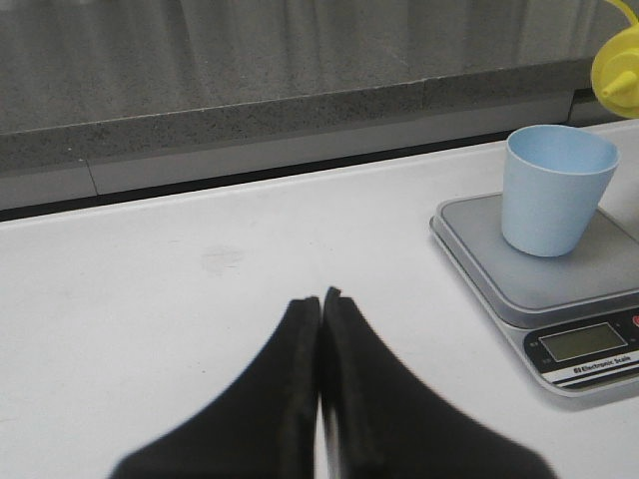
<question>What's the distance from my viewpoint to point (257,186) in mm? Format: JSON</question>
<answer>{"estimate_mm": 567}</answer>
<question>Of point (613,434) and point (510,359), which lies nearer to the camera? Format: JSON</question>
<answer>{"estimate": "point (613,434)"}</answer>
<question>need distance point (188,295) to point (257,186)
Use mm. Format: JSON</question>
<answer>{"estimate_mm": 185}</answer>
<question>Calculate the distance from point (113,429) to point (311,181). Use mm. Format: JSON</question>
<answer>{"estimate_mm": 334}</answer>
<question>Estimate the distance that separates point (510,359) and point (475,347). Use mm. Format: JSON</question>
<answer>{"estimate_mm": 24}</answer>
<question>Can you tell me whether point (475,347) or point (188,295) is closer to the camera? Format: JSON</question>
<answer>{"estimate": "point (475,347)"}</answer>
